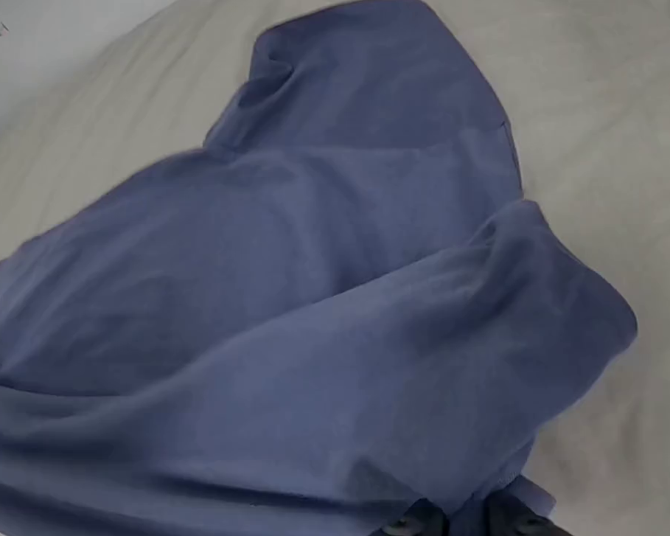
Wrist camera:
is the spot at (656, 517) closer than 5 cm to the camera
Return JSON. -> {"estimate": false}
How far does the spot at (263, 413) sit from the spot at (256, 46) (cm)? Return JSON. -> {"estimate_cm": 30.3}
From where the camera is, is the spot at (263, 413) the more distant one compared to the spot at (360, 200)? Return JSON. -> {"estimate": false}
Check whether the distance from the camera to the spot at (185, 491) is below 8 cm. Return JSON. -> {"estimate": false}
